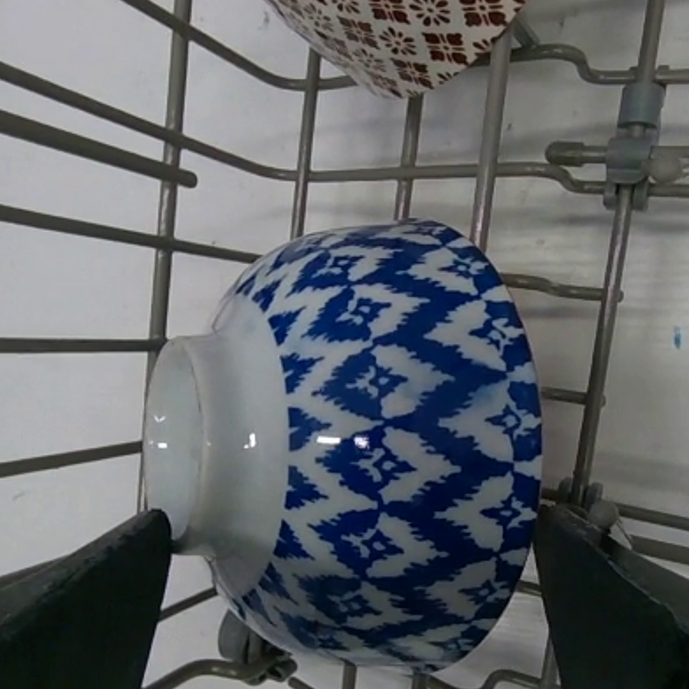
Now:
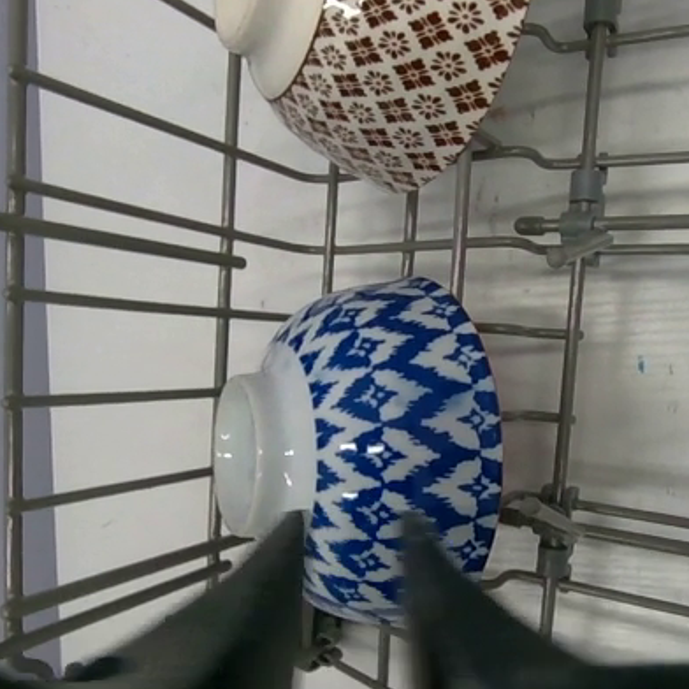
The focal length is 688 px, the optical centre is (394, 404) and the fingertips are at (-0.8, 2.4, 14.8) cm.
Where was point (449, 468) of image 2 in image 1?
[471, 486]
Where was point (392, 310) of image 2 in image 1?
[400, 262]
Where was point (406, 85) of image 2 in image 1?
out of view
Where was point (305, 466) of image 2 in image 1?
[271, 472]
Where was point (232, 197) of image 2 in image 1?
[182, 91]
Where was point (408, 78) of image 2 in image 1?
out of view
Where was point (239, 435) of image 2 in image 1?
[180, 418]
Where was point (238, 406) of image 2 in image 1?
[179, 379]
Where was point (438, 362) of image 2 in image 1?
[462, 340]
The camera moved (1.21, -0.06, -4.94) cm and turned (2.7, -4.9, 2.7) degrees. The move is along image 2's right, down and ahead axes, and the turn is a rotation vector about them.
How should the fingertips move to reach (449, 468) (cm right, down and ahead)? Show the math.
Match in image 1: (471, 486)
Lens distortion: small
With the camera's turn undone = (471, 486) rotated by (-2.7, 4.9, -2.7) degrees = (537, 515)
Parallax in x = 537 − 449 = 88 px
Pixels from centre = 537 − 394 = 143 px
Depth = (focal length × move right − pixels from centre × move ahead) ÷ parallax = (688 × 1.21 − 143 × (-4.94)) ÷ 88 = (832.48 − (-706.42)) ÷ 88 = 1538.9 ÷ 88 = 17.5 cm
Right of the camera = (x − centre x) × depth ÷ focal length = (449 − 394) × 17.5 ÷ 688 = 1.4 cm
Down from the camera = (y − centre y) × depth ÷ focal length = (468 − 404) × 17.5 ÷ 688 = 1.6 cm
Offset = (right, down, depth) − fingertips = (1.4, 1.6, 17.5) − (-0.8, 2.4, 14.8) = (2.2, -0.8, 2.7) cm
Between the fingers? no
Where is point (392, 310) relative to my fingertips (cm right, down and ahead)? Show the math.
Match in image 1: (400, 262)
Lens distortion: small
With the camera's turn undone = (400, 262) rotated by (-2.7, 4.9, -2.7) degrees = (453, 294)
Parallax in x = 453 − 392 = 61 px
Pixels from centre = 453 − 394 = 59 px
Depth = (focal length × move right − pixels from centre × move ahead) ÷ parallax = (688 × 1.21 − 59 × (-4.94)) ÷ 61 = (832.48 − (-291.46)) ÷ 61 = 1123.94 ÷ 61 = 18.4 cm
Right of the camera = (x − centre x) × depth ÷ focal length = (392 − 394) × 18.4 ÷ 688 = -0.1 cm
Down from the camera = (y − centre y) × depth ÷ focal length = (310 − 404) × 18.4 ÷ 688 = -2.5 cm
Offset = (right, down, depth) − fingertips = (-0.1, -2.5, 18.4) − (-0.8, 2.4, 14.8) = (0.7, -4.9, 3.6) cm
Between the fingers? no
